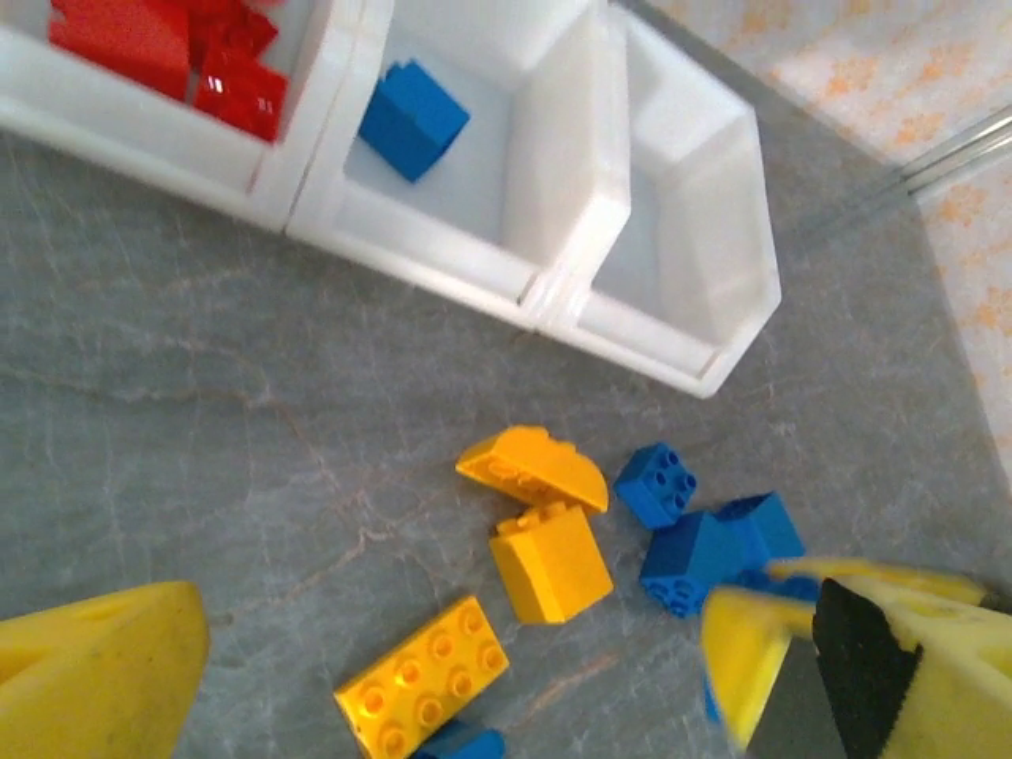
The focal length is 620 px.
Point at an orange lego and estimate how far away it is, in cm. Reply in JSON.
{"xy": [399, 702], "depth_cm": 22.2}
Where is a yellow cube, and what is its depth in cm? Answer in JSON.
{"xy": [546, 552], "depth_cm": 25.2}
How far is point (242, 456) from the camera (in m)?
0.230
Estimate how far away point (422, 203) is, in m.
0.313
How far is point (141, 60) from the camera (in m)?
0.222
